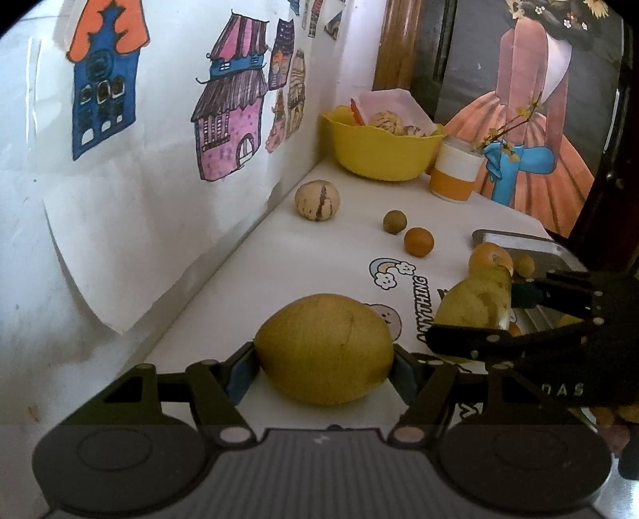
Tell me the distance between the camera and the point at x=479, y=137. About 26.6 inches
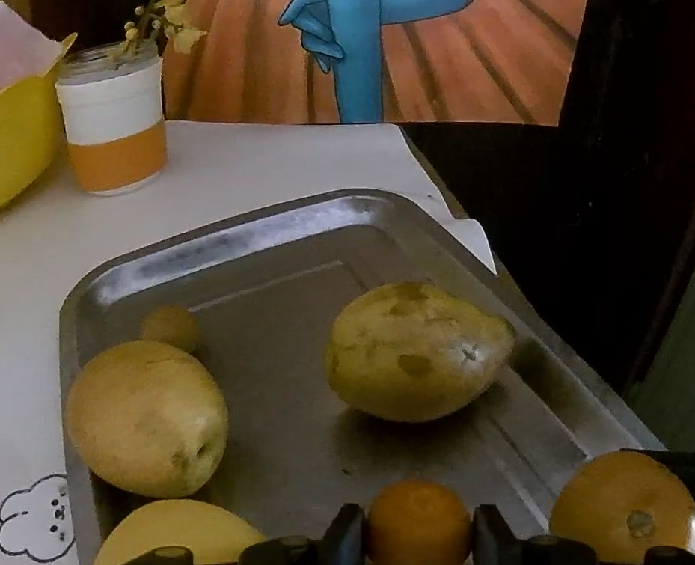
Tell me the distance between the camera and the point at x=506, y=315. About 9.5 inches
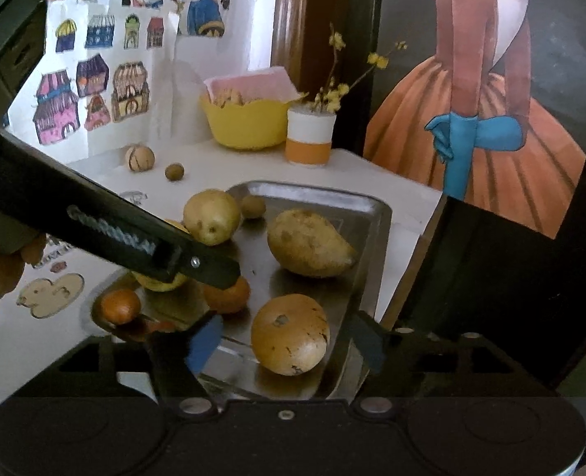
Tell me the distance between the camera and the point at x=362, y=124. About 30.9 inches
